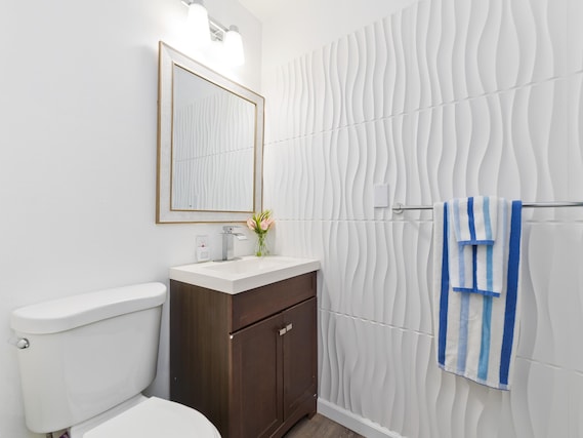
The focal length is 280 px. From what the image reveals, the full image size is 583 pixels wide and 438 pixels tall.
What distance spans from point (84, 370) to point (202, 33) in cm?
152

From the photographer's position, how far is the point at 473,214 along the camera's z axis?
103 centimetres

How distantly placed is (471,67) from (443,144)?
0.31m

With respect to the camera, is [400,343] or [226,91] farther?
[226,91]

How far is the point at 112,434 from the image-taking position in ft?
2.88

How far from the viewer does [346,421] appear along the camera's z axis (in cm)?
146

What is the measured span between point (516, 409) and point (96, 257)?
1.71 m

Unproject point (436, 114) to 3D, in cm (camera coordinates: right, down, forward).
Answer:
(63, -45, 120)

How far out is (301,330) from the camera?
1450mm

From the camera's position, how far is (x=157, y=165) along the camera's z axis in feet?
4.33

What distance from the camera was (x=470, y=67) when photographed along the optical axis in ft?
3.67

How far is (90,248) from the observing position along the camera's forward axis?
1.11m

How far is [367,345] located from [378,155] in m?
0.95

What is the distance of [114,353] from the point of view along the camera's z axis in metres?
1.01

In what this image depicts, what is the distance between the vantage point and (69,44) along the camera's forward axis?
1056 millimetres

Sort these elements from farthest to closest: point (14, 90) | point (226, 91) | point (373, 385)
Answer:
point (226, 91), point (373, 385), point (14, 90)

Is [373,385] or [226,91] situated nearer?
[373,385]

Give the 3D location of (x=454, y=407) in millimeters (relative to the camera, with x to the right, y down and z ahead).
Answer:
(683, 790, 1159)

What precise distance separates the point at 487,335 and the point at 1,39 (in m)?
1.94

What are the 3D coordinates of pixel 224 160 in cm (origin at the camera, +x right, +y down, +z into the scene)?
(-39, -34, 165)

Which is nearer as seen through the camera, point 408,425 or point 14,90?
point 14,90

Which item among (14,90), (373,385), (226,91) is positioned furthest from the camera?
(226,91)

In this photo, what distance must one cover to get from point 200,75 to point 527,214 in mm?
1606
